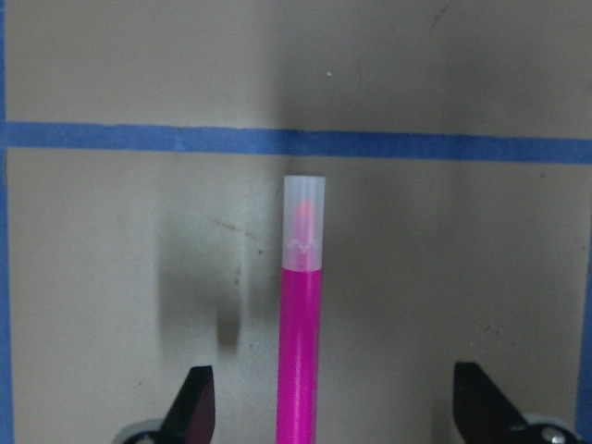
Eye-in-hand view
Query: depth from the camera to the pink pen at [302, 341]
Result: Estimated at 6.7 in.
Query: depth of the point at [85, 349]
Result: Estimated at 6.8 in.
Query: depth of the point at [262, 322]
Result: Estimated at 6.9 in.
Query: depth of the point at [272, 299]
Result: Estimated at 6.9 in.
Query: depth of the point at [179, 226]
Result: Estimated at 6.7 in.
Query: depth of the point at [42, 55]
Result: Estimated at 6.4 in.
